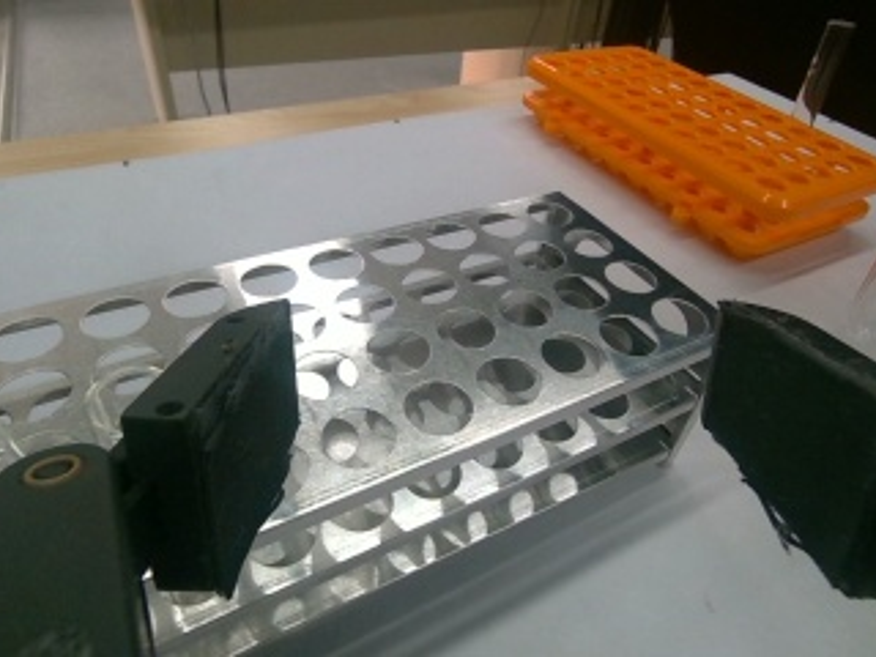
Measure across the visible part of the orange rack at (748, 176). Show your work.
True span: about 23.7 cm
Opposite edges: (534, 78), (844, 224)
Span in the image = sqrt((844 - 534)^2 + (224 - 78)^2) = 343 px
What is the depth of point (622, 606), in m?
0.199
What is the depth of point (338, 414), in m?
0.155
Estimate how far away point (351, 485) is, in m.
0.141
